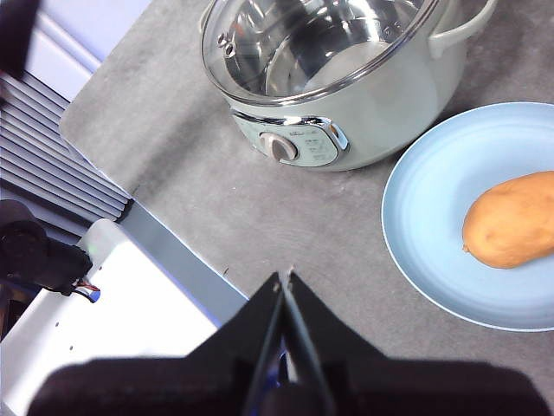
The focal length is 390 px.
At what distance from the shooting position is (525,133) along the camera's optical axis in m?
0.35

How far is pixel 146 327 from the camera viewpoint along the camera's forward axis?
0.47 metres

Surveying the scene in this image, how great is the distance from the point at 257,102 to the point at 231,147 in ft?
0.63

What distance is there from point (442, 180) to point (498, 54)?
15.5cm

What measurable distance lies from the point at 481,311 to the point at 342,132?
0.18 m

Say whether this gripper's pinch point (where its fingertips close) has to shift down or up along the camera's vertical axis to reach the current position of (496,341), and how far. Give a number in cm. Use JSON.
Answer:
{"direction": "down", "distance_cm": 7.8}

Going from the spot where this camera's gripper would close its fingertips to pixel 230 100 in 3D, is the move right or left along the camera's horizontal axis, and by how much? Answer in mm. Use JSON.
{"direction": "left", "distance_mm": 50}

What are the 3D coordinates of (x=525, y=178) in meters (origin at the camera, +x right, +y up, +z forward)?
(0.182, 0.022, 0.296)

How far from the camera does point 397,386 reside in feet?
0.18

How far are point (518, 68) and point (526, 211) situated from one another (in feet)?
0.62

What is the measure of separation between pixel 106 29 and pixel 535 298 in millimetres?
1459

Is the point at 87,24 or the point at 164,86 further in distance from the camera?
the point at 87,24

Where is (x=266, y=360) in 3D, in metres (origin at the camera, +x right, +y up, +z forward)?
(-0.004, -0.035, 0.090)

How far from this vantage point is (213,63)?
395 millimetres

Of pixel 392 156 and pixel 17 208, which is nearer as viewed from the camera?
pixel 392 156

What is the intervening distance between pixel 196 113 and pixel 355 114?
325 millimetres

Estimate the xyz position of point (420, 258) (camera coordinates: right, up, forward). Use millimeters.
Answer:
(121, -46, 348)

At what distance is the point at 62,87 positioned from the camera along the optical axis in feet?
4.35

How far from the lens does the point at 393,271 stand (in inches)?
14.23

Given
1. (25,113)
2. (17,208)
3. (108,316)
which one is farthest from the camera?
(25,113)

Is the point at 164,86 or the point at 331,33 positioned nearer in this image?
the point at 331,33

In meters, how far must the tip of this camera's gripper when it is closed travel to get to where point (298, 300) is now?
0.03

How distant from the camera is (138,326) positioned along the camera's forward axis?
0.48m

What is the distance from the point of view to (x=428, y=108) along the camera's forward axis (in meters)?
0.36

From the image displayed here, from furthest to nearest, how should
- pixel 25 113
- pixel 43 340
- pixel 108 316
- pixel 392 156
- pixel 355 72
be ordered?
1. pixel 25 113
2. pixel 43 340
3. pixel 108 316
4. pixel 392 156
5. pixel 355 72

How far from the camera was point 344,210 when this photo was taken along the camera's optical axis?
16.15 inches

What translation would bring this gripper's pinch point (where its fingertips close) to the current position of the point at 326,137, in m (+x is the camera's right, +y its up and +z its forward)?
(0.037, 0.086, 0.205)
